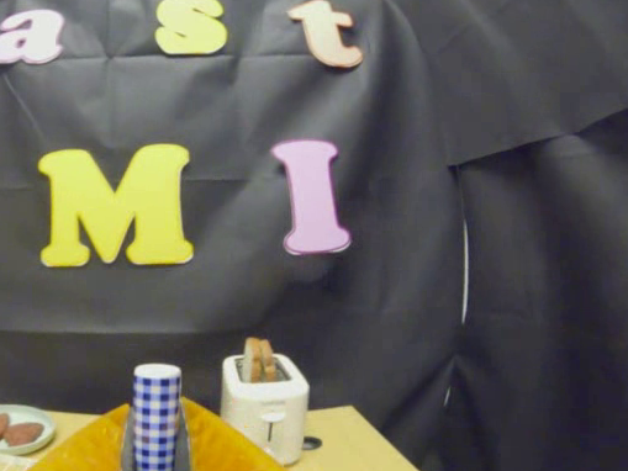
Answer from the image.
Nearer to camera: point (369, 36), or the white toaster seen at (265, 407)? The white toaster seen at (265, 407).
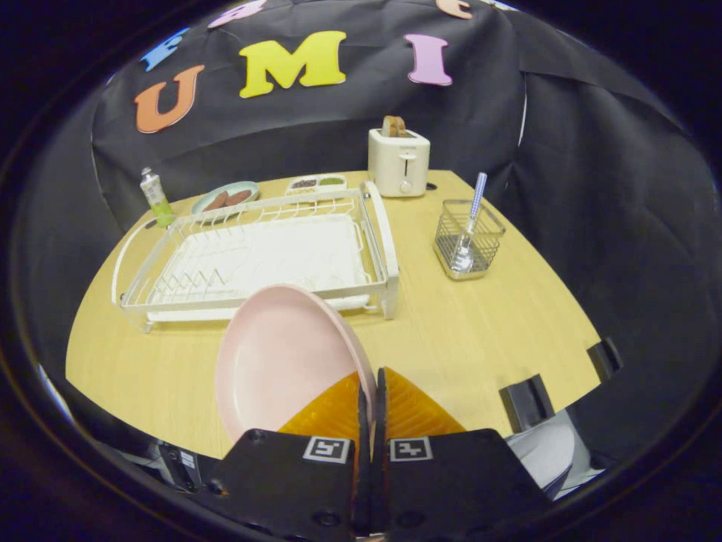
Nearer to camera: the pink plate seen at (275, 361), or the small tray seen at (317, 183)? The pink plate.
